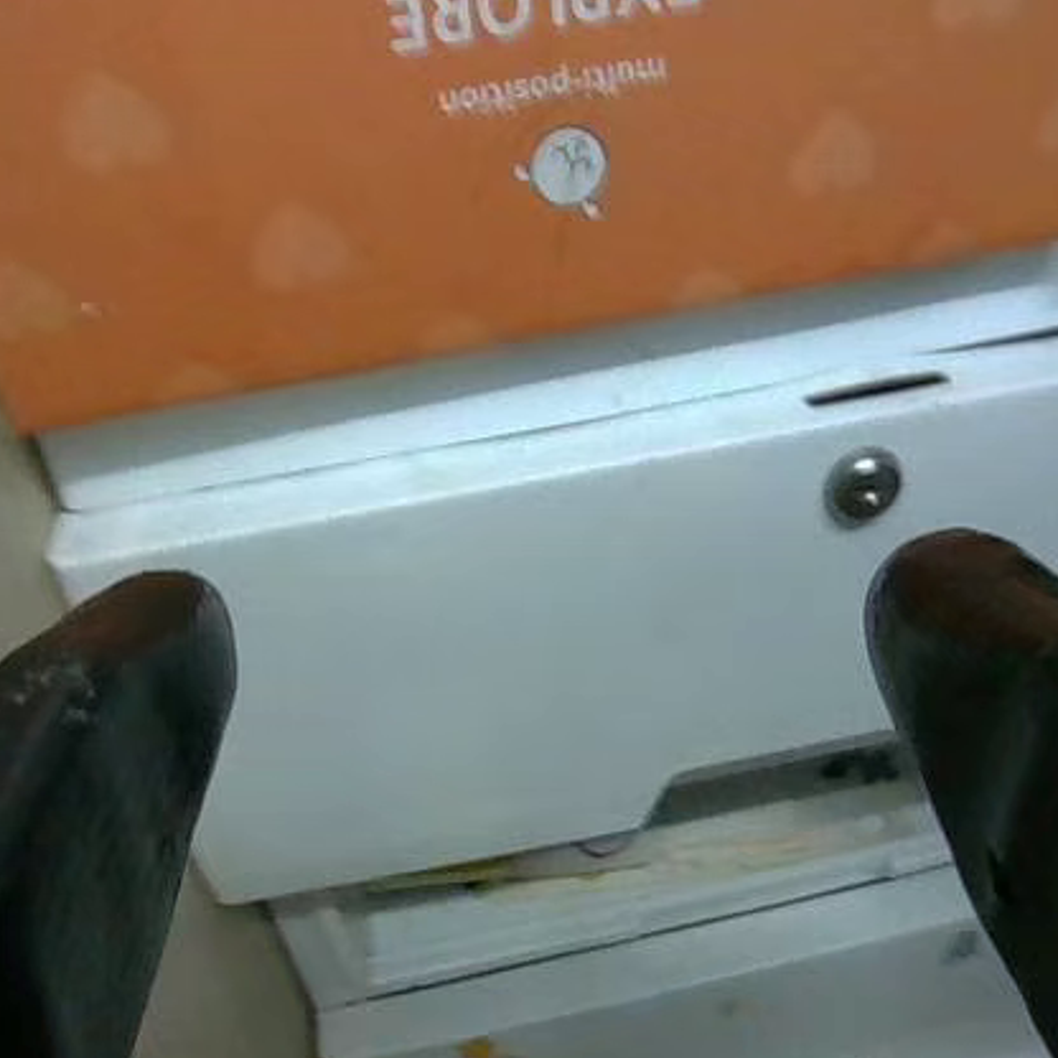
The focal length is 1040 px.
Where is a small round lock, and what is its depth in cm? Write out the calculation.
Position in the image: (860, 487)
Edges: (825, 501), (900, 476)
Size in the image = √((900 − 825)² + (501 − 476)²) = 79 px
Actual size ≈ 2.0 cm
Distance from the camera = focal length × actual size ÷ size in the image = 1040 × 2.0 ÷ 79 = 26.3 cm
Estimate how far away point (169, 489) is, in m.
0.262
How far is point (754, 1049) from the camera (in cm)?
45.5
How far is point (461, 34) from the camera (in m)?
0.205
